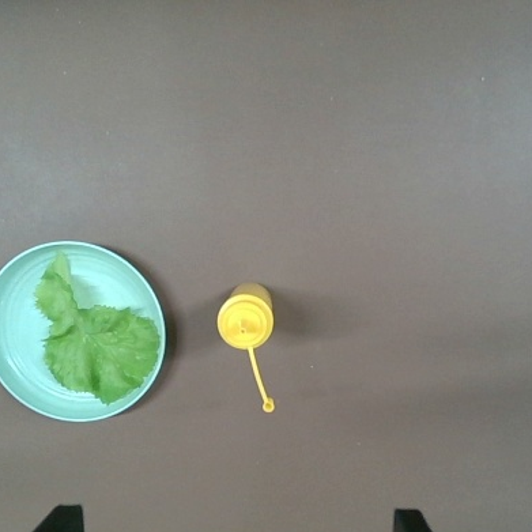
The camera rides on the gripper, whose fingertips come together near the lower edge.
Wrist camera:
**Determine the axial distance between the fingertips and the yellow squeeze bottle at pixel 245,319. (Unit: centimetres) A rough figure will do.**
28cm.

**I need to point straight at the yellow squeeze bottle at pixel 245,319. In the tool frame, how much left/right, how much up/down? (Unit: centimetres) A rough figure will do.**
1cm to the left and 4cm up.

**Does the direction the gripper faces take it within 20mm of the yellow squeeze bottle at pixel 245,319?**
No.

